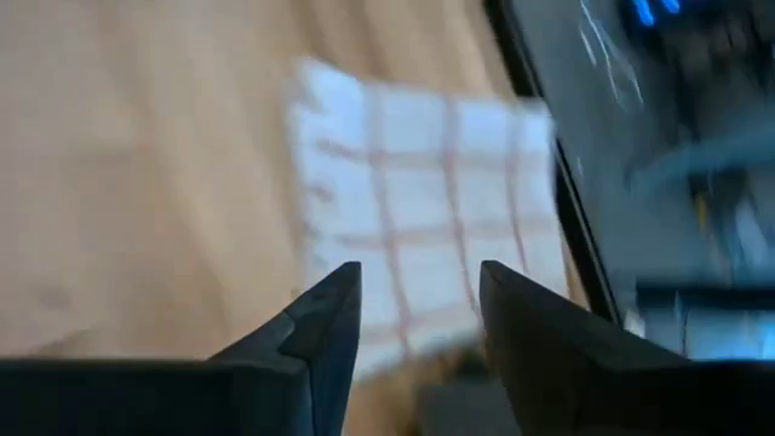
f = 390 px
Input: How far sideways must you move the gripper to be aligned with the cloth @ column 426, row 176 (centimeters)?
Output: right 1.7 centimeters
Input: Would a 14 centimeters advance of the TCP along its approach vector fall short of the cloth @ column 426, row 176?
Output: yes
